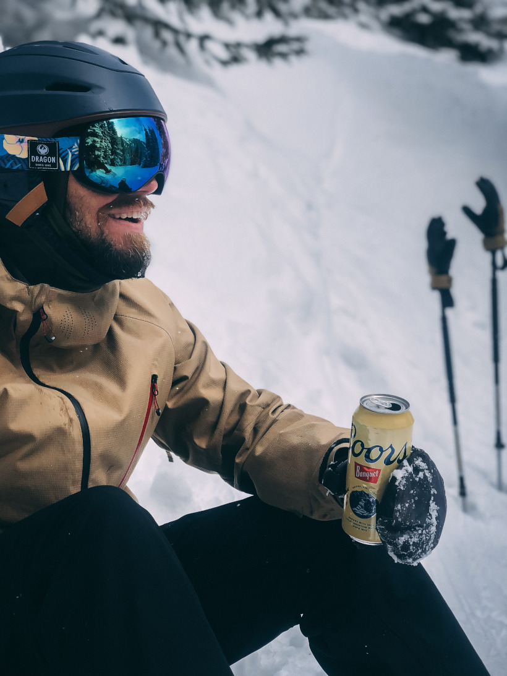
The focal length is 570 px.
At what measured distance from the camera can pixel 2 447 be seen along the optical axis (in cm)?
137

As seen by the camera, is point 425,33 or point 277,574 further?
point 425,33

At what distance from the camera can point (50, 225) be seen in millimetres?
1712

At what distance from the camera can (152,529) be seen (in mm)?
1271

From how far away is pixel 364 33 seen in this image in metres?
10.6

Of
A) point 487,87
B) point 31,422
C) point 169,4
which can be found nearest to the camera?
point 31,422

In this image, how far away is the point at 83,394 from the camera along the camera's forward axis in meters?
1.52

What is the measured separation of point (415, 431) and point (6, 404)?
3253mm

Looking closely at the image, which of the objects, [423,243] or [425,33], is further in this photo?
[425,33]

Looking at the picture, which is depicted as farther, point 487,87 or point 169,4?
point 487,87

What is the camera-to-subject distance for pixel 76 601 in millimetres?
1145

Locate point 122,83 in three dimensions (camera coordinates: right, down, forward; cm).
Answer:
(-41, -80, 180)

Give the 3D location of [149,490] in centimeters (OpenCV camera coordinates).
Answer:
(-49, 72, 272)

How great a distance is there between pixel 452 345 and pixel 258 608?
4.74 metres

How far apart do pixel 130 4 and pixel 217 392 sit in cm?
587

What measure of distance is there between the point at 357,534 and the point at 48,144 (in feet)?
4.60

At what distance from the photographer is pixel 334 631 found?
1.58m

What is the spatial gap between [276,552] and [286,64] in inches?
352

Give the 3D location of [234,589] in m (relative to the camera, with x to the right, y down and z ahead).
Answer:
(-0.06, 0.72, 1.65)

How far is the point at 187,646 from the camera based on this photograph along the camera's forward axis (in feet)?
3.78

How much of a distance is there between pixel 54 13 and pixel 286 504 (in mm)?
5943

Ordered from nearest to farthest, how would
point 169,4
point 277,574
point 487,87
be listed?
point 277,574
point 169,4
point 487,87

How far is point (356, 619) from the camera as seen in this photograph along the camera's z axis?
1.53 m
